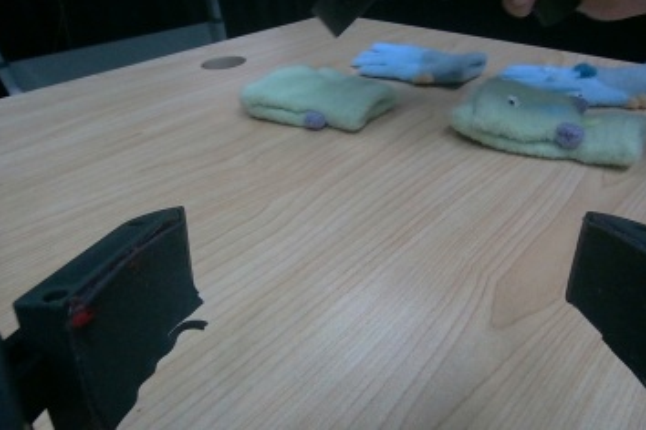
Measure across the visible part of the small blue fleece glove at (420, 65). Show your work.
Physical span ≈ 12.5 cm
Endpoints: (357, 58), (480, 72)
Apparent span = √((480 - 357)² + (72 - 58)²) = 124 px
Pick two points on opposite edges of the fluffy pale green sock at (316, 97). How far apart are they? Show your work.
Physical span ≈ 11.6 cm
Endpoints: (243, 91), (392, 105)
Apparent span = √((392 - 243)² + (105 - 91)²) = 150 px
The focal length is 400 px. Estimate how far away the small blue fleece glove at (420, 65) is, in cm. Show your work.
Distance from the camera = focal length · physical span / apparent span = 400 · 12.5 / 124 = 40.3 cm
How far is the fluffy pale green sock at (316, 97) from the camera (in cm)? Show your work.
Distance from the camera = focal length · physical span / apparent span = 400 · 11.6 / 150 = 30.9 cm
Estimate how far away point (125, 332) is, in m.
0.07
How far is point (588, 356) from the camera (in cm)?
14.0
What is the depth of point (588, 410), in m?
0.12
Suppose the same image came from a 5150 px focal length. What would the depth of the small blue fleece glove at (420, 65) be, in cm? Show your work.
Distance from the camera = focal length · physical span / apparent span = 5150 · 12.5 / 124 = 519.2 cm
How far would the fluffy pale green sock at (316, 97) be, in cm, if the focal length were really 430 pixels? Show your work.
Distance from the camera = focal length · physical span / apparent span = 430 · 11.6 / 150 = 33.3 cm
